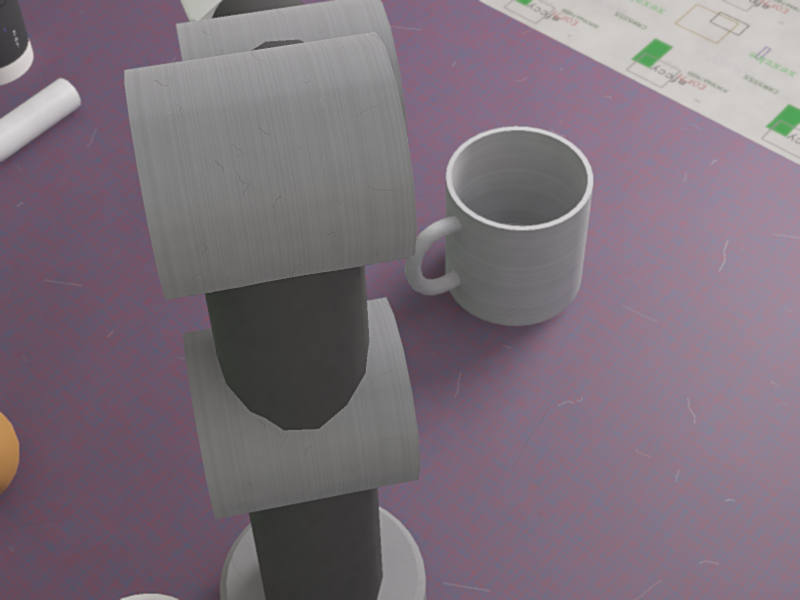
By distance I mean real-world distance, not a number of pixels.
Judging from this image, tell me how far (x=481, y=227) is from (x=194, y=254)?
38.1 centimetres

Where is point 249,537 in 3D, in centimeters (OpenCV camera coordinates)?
(-8.2, 13.0, 75.3)

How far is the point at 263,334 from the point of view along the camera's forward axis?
52.8 cm

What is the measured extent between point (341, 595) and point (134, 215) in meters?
0.374

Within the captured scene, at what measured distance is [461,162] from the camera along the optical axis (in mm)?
874

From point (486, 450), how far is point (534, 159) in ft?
0.645

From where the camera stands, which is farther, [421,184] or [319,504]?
[421,184]

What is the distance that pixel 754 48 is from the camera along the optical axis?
2426 millimetres

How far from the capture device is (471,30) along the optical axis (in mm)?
1085

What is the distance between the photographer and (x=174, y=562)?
783 millimetres

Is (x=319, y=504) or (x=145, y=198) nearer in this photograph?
(x=145, y=198)

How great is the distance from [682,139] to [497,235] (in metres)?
0.238

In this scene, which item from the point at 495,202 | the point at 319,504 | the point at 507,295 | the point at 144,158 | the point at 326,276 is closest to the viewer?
the point at 144,158

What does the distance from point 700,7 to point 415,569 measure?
77.34 inches

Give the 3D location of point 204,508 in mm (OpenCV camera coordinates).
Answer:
(-114, 122, 806)

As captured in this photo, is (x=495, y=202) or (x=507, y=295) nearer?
(x=507, y=295)

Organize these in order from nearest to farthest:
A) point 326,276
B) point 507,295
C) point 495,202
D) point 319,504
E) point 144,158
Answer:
1. point 144,158
2. point 326,276
3. point 319,504
4. point 507,295
5. point 495,202

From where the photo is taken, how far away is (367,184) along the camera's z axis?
46.9cm

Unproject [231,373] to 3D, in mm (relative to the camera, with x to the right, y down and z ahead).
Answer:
(-69, 30, 564)

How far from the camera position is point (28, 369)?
34.45 inches

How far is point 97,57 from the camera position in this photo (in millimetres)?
1072

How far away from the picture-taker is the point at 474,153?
0.881 m

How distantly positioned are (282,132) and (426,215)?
49.5cm
